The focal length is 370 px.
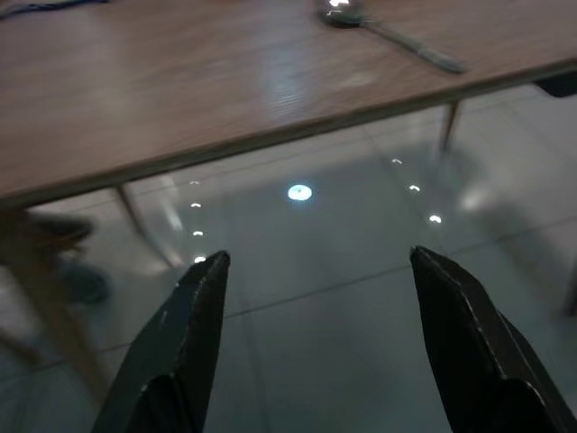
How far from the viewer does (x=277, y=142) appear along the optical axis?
1.171 feet

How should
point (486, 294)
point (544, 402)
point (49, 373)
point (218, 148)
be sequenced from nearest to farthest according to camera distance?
point (544, 402)
point (486, 294)
point (218, 148)
point (49, 373)

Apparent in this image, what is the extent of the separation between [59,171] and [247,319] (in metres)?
0.633

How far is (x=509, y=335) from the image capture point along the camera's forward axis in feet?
0.238

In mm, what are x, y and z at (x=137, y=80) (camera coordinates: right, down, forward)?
(-172, -151, 412)

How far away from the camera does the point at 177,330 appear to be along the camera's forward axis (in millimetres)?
74

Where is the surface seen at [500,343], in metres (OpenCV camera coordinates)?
(0.040, 0.024, 0.071)

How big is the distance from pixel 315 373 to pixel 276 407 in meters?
0.106

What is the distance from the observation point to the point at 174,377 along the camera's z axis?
65 mm

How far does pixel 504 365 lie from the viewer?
0.066 m

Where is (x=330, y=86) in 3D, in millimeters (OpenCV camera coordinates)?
(40, -136, 389)

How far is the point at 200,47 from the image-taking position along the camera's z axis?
0.453 metres

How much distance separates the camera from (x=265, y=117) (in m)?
0.360

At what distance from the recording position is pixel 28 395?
32.92 inches

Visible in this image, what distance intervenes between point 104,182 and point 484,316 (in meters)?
0.337

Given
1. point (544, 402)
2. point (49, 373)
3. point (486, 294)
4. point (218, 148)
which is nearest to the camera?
point (544, 402)

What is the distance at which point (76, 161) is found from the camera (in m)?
0.339

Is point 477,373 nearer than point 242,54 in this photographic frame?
Yes

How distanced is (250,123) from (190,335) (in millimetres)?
305

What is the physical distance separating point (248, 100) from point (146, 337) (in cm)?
33.6

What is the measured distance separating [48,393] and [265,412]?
0.495m

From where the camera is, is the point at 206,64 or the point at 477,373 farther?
the point at 206,64

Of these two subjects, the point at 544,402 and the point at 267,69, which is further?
the point at 267,69
